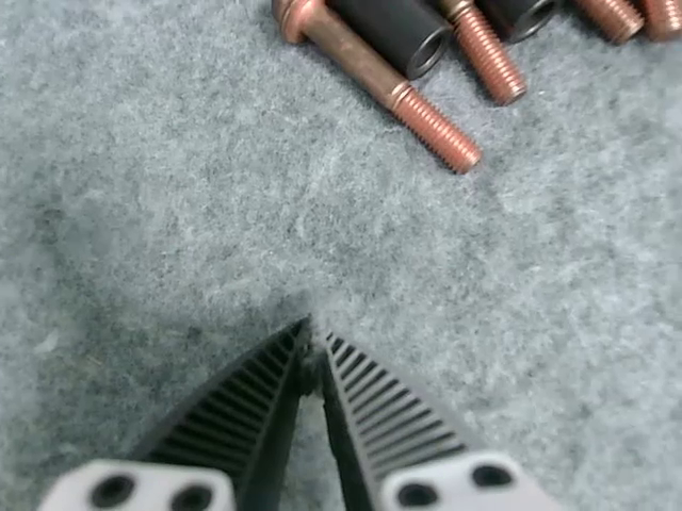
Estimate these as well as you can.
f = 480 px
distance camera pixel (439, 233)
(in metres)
Around 0.126 metres
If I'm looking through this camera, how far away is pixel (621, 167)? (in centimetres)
Around 12.1 centimetres
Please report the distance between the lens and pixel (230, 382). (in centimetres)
Around 10.1 centimetres
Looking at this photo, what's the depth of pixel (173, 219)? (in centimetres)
Around 13.8 centimetres
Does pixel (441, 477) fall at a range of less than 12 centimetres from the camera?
Yes
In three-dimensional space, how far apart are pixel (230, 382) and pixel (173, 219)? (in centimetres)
Around 5.7 centimetres
